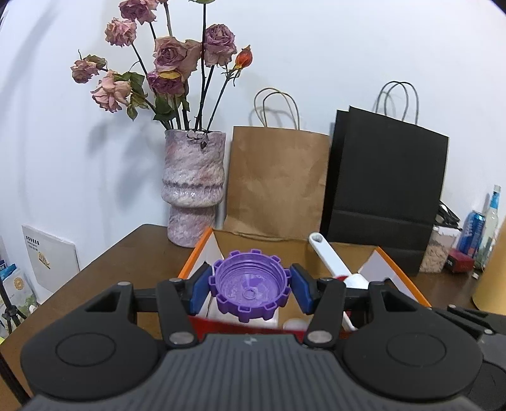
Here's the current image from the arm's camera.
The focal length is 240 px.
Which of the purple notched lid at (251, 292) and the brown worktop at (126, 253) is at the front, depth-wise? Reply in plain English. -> Looking at the purple notched lid at (251, 292) and the brown worktop at (126, 253), what sits nearer the lens is the purple notched lid.
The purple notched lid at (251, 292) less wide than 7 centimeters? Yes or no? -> yes
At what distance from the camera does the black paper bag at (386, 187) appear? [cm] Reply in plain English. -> The range from the camera to the black paper bag at (386, 187) is 41 centimeters.
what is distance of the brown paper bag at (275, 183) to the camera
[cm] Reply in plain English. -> Relative to the camera, the brown paper bag at (275, 183) sits at a depth of 48 centimeters.
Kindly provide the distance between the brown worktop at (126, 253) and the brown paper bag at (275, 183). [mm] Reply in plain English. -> Measured point to point, the brown worktop at (126, 253) and the brown paper bag at (275, 183) are 335 millimeters apart.
